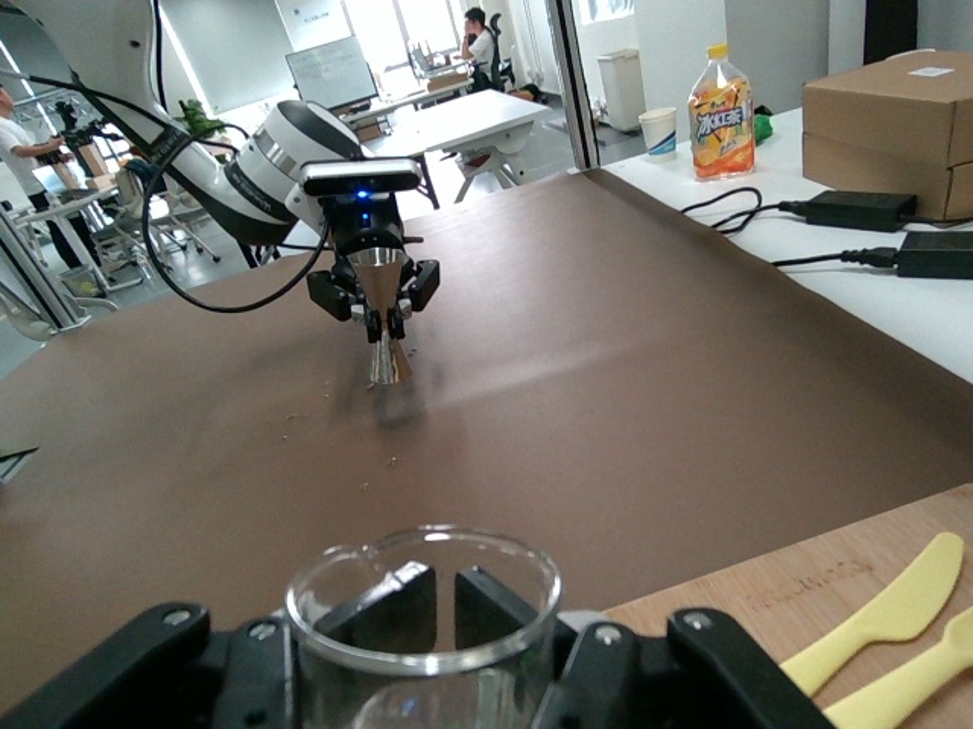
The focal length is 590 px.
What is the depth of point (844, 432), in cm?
41.4
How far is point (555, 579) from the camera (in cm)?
12.3
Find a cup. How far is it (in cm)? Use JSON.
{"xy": [423, 626], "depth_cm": 13.2}
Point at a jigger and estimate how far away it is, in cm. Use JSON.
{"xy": [376, 266], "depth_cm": 54.0}
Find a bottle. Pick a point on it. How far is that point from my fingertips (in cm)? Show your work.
Where the fingertips would meet: pixel (451, 581), depth ≈ 16.4 cm
Bottle: pixel (721, 99), depth ≈ 90.9 cm
Ahead = object depth - fingertip depth = 90.9 - 16.4 = 74.5 cm
Right of the fingertips ≈ 37.0 cm
Down from the fingertips ≈ -47.7 cm
Total distance = sqrt(ahead^2 + right^2 + down^2) = sqrt(74.5^2 + 37.0^2 + (-47.7)^2) = 95.9 cm
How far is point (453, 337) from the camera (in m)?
0.71
